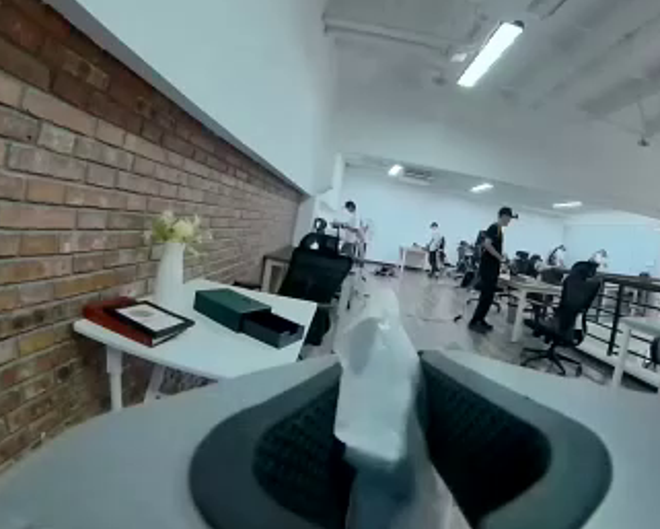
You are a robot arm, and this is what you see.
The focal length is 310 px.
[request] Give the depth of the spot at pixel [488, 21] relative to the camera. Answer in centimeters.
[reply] 165.8 cm
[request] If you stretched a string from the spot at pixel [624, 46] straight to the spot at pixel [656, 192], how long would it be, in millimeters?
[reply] 3100 mm
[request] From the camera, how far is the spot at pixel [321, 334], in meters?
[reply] 1.992 m
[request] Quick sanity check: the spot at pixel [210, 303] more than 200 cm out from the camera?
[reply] nope
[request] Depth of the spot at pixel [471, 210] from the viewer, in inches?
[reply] 196.5 in
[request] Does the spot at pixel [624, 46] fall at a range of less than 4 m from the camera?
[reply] yep
